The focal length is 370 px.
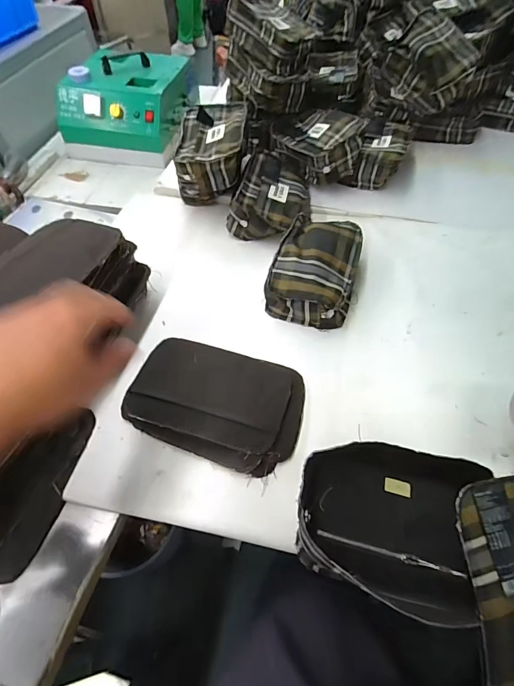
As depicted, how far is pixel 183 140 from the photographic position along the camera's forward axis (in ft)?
2.295

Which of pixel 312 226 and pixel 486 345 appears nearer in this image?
pixel 486 345

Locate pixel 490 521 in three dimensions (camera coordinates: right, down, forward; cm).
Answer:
(21.1, 16.1, 33.6)

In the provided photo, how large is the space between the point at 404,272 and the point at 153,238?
450mm

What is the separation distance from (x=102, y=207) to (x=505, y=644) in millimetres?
1093

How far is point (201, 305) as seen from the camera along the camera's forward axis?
598 millimetres

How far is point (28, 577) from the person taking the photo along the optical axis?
38.9cm

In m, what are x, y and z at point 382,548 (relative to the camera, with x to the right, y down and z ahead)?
(0.133, 0.218, 0.395)

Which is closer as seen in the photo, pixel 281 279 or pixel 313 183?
pixel 281 279

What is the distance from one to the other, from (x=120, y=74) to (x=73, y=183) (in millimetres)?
345

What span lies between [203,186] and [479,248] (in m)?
0.507

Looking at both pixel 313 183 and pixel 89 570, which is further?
pixel 313 183

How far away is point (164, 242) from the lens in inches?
26.68

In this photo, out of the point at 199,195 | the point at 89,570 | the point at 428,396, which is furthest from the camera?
the point at 199,195

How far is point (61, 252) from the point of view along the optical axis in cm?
46.2

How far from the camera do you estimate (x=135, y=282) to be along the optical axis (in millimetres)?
541

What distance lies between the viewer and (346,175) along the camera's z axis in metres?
0.743

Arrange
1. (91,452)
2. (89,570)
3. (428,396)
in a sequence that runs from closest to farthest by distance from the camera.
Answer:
(89,570)
(91,452)
(428,396)

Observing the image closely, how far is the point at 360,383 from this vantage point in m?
0.525

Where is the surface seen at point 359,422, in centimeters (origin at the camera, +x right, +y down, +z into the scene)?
(13.3, 10.3, 48.5)

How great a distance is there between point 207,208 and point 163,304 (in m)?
0.273

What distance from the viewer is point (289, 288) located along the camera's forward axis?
1.776 ft

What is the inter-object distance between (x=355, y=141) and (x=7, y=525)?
80.8 cm
